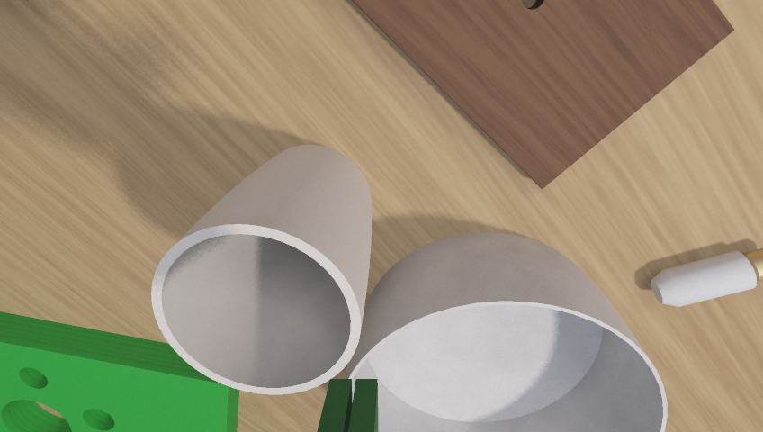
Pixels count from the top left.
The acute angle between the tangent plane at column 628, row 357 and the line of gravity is 3 degrees.
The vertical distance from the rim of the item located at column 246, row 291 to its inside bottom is 4 inches.
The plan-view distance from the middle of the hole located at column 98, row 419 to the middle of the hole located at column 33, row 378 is 2 inches.
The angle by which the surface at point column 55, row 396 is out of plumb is 90 degrees.
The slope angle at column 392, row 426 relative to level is 86 degrees.
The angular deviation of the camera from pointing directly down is 26 degrees.
